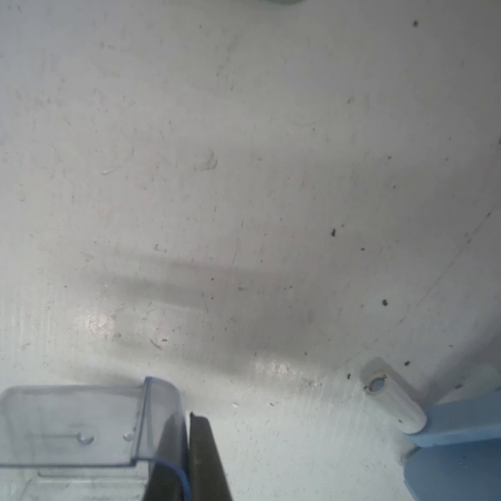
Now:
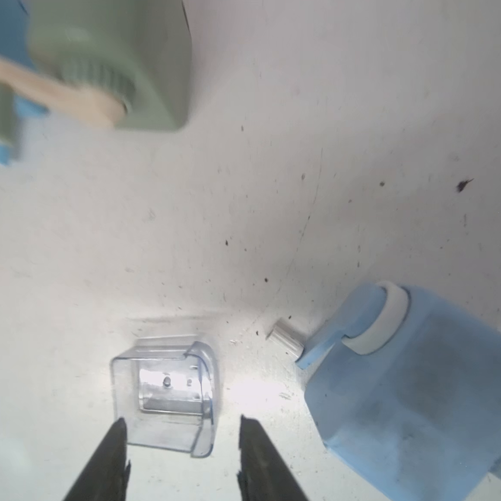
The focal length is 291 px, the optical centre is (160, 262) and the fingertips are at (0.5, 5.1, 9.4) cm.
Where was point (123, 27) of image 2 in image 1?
out of view
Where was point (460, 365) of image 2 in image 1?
out of view
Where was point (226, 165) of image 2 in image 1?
[366, 96]
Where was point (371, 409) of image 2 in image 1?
out of view
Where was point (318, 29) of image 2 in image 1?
out of view
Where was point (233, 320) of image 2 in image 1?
[315, 352]
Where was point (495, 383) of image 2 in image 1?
out of view
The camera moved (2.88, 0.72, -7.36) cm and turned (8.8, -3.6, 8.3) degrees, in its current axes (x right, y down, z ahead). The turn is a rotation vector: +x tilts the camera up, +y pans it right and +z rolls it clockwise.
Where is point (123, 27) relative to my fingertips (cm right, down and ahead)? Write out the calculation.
Match in image 1: out of view, so can't triangulate
Depth by eye ≈ 11.1 cm
Right of the camera ≈ -1.4 cm
Down from the camera ≈ -8.4 cm
Offset = (right, down, depth) − fingertips = (-1.4, -8.4, 11.1) − (0.5, 5.1, 9.4) = (-1.9, -13.5, 1.7) cm
Between the fingers? no
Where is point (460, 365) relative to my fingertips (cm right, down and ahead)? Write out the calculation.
Match in image 1: out of view, so can't triangulate
Depth by eye ≈ 11.3 cm
Right of the camera ≈ 11.7 cm
Down from the camera ≈ 3.7 cm
Offset = (right, down, depth) − fingertips = (11.7, 3.7, 11.3) − (0.5, 5.1, 9.4) = (11.2, -1.4, 1.9) cm
Between the fingers? no
